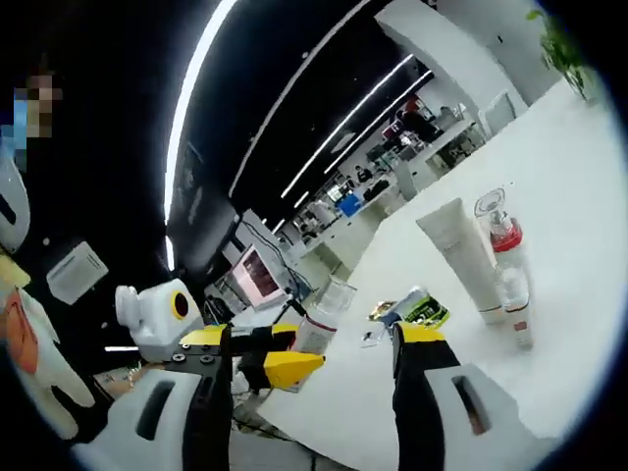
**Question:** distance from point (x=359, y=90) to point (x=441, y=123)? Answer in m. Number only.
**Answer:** 1.89

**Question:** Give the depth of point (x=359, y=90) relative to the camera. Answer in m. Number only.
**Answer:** 3.64

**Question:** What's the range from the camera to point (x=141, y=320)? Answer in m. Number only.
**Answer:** 0.13

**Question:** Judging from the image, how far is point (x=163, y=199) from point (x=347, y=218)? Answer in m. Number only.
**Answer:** 2.76

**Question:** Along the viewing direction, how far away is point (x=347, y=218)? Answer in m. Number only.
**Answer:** 3.05

